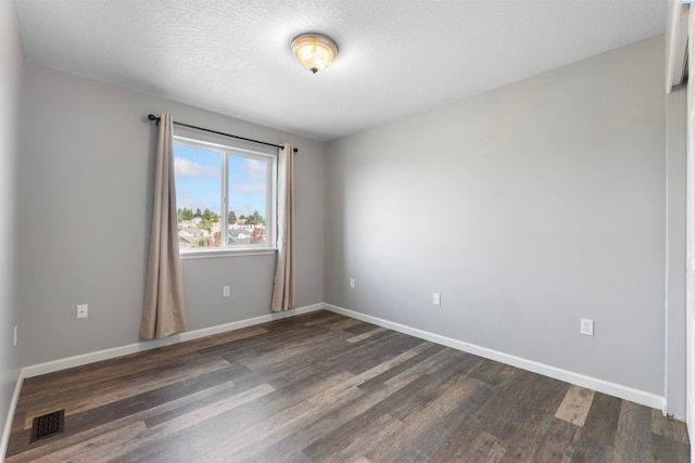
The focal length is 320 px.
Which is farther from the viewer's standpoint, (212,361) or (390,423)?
(212,361)

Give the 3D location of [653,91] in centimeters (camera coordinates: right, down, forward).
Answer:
(199, -91, 206)

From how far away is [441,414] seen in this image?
1.97 metres

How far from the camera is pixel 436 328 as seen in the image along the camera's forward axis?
324cm

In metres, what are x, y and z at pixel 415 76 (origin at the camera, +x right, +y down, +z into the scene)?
(0.56, -1.28, 2.60)

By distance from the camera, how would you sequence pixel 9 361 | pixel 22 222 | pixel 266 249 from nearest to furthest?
1. pixel 9 361
2. pixel 22 222
3. pixel 266 249

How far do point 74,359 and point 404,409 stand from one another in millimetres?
2669

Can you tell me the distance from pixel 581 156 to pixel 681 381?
154cm

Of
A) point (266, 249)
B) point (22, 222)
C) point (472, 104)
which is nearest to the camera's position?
point (22, 222)

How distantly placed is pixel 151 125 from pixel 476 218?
125 inches

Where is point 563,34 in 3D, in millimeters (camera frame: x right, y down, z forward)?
(1387, -1272, 2035)

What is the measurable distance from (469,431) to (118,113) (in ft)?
11.9

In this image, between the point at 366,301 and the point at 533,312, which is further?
the point at 366,301

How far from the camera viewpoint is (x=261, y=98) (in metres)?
3.06

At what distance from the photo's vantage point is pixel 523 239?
2.62 metres

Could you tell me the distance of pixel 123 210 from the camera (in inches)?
112

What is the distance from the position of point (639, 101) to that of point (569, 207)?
790mm

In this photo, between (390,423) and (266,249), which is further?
(266,249)

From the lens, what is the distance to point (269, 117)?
3590mm

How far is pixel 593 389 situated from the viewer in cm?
226

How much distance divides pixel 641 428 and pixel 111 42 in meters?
4.12

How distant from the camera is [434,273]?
3244 millimetres

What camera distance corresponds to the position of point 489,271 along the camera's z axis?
2.84m
